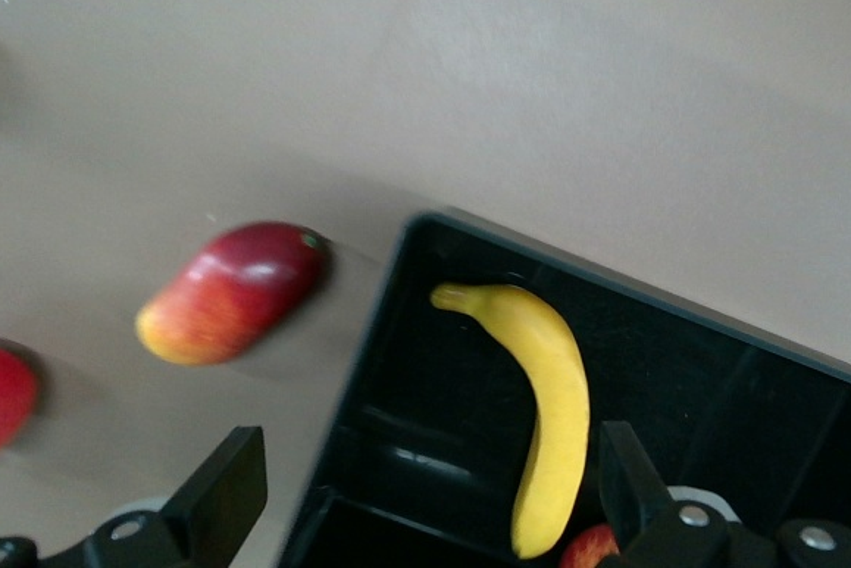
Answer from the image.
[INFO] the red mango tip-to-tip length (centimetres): 11.5
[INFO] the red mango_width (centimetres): 6.1
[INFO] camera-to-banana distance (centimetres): 34.7
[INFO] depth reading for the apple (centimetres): 36.3
